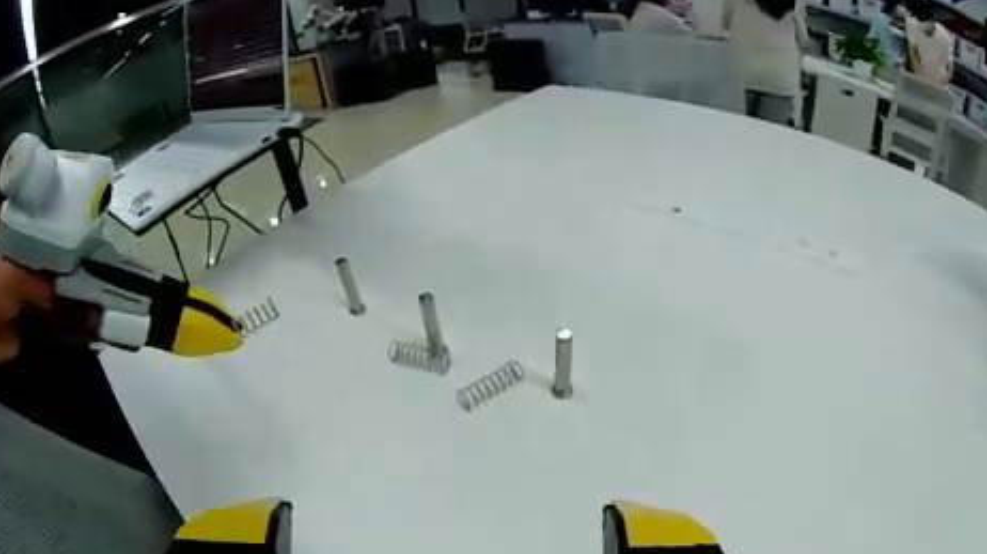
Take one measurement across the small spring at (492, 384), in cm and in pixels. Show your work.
Physical size ~ 5.6 cm
Edges: (461, 402), (523, 368)
Size in the image = sqrt((523 - 461)**2 + (402 - 368)**2) = 71 px
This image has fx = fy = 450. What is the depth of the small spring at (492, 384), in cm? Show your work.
Distance from the camera = focal length * physical size / size in the image = 450 * 5.6 / 71 = 35.5 cm
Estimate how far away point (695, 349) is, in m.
0.33
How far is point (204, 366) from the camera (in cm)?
40.8
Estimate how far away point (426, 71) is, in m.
4.83
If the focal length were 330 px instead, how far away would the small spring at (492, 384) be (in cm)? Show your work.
Distance from the camera = focal length * physical size / size in the image = 330 * 5.6 / 71 = 26.0 cm
